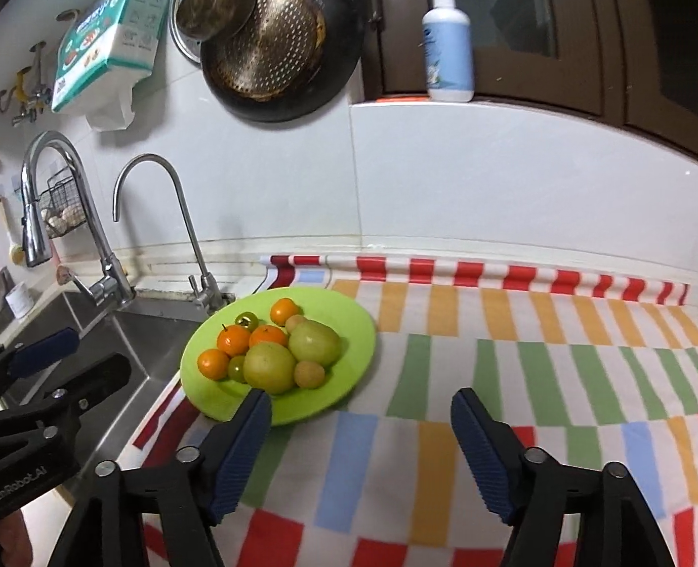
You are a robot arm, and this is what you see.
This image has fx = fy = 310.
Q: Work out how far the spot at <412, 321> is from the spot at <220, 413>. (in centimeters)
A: approx 23.6 cm
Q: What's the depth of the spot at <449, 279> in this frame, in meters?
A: Approximately 0.419 m.
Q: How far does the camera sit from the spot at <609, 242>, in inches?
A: It's about 13.2 in away.
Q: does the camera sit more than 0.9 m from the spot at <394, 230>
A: no
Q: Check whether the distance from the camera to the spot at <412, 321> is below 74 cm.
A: yes
